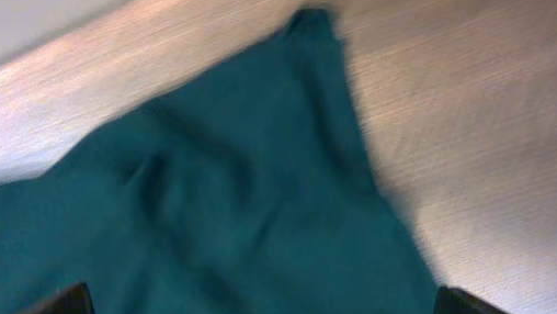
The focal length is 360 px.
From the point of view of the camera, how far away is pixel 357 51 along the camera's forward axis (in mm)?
275

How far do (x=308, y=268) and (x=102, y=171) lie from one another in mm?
181

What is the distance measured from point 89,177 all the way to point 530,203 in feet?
1.077

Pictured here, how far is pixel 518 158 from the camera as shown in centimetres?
24.7

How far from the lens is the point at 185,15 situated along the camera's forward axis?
29.9 cm

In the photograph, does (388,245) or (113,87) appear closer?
(388,245)

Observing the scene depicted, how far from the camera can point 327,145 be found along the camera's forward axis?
0.871 feet

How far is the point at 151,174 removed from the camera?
28.0cm

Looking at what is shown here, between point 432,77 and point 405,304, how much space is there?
16.3 centimetres

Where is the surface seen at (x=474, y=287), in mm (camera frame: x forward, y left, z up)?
(236, -131, -87)

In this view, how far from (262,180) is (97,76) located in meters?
0.170

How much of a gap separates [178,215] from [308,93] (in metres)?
0.137

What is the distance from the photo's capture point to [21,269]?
11.02 inches

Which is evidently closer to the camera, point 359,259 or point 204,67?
point 359,259

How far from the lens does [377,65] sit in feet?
0.888

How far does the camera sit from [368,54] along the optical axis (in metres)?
0.273

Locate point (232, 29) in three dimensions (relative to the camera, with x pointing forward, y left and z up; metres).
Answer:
(0.291, 0.037, 0.103)

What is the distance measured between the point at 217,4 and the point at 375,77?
0.142m

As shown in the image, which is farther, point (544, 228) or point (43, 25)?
point (43, 25)

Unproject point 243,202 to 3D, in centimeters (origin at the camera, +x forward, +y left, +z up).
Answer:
(26.6, 2.6, -3.4)

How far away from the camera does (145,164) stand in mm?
282
